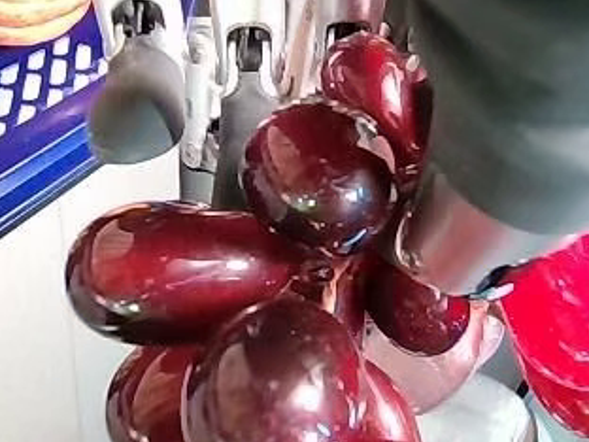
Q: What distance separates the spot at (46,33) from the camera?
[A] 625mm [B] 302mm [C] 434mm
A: [C] 434mm
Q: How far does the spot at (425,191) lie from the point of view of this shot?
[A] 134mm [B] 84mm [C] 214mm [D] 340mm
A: [B] 84mm
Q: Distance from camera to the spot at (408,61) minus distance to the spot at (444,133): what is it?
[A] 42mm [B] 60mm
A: [A] 42mm
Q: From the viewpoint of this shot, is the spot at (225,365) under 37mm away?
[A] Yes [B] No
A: [B] No
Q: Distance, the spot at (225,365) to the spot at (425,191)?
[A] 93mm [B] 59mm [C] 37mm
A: [C] 37mm
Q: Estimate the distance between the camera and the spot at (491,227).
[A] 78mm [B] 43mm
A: [A] 78mm
